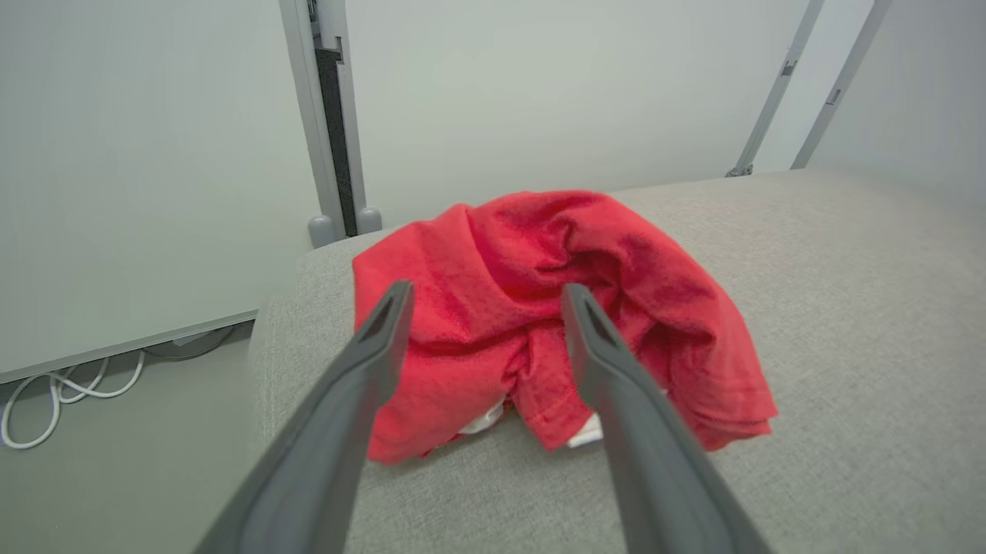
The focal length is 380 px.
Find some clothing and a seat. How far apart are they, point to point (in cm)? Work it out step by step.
Clothing: at (539, 245), depth: about 17.7 cm
Seat: at (848, 323), depth: about 28.9 cm
Gap in the image plane: about 27.1 cm
Depth gap = 28.9 - 17.7 = 11.2 cm
Straight-line distance = sqrt(gap in the image plane^2 + depth gap^2) = sqrt(27.1^2 + 11.2^2) = 29.3 cm
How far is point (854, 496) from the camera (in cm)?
18.6
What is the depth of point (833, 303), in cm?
30.8
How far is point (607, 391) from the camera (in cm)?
7.4
